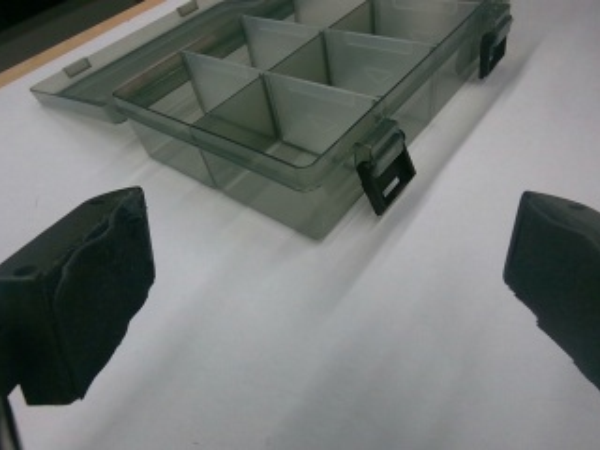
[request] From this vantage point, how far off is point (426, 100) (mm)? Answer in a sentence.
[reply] I'd estimate 198 millimetres.
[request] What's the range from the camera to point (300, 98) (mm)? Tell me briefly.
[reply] Somewhere near 191 millimetres.
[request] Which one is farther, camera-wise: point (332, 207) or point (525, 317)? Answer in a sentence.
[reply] Point (332, 207) is farther.
